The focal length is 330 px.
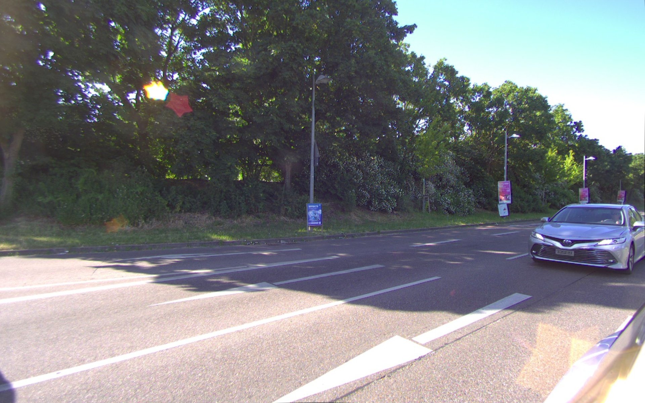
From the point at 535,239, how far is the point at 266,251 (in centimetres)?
679

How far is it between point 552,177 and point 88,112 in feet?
136

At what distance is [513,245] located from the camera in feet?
35.9

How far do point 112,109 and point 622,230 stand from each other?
1447 centimetres

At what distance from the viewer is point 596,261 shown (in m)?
6.83

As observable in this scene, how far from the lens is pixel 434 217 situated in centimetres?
2122

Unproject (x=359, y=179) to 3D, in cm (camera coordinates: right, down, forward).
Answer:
(251, -104, 2027)

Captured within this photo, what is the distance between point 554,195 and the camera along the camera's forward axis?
40127mm

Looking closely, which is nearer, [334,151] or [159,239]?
[159,239]

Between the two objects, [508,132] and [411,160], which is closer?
[411,160]

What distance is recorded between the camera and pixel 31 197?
11.5 meters

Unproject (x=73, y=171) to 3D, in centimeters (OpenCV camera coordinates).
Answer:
(-972, -101, 1323)

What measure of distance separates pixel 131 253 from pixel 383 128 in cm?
1168

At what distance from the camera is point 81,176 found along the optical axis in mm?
12310

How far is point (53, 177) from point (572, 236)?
16931 millimetres

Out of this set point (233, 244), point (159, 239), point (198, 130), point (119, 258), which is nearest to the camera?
point (119, 258)

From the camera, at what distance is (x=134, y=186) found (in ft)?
42.1

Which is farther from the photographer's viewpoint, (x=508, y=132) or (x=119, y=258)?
(x=508, y=132)

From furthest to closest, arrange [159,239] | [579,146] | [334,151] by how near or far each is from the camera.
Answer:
[579,146] → [334,151] → [159,239]

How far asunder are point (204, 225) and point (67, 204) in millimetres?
4522

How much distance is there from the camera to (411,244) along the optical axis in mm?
11081

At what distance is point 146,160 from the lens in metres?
15.5

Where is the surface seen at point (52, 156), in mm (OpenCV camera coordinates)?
(-12468, -1851, 15640)
